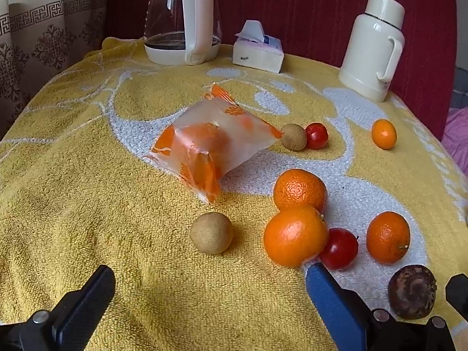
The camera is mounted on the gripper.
<question>Select the object that is smaller in real life: the tan round fruit at <211, 233> or the tissue pack at <258, 52>.</question>
<answer>tan round fruit</answer>
<question>i want the yellow towel at <66, 214> where the tan round fruit at <211, 233> is. how far left/right, up/down and forward/back in camera terms? I need it in cm. No need to be exact. Positive means right and up and forward.</question>
<answer>[11, -1, -2]</answer>
<question>Going from the tan round fruit at <211, 233> to the tissue pack at <258, 52>, what are the camera-frame left/right, up/down and forward/back distances? I need it in cm. No need to be exact. Positive means right and up and forward.</question>
<answer>[9, 29, 23]</answer>
